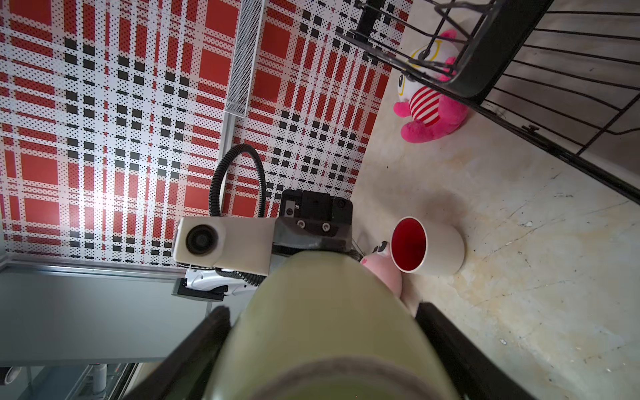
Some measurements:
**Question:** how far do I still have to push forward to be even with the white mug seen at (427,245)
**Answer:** 0.20 meters

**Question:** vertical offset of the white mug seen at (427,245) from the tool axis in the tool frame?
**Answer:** 0.11 meters down

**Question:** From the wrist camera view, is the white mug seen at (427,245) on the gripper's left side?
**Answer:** No

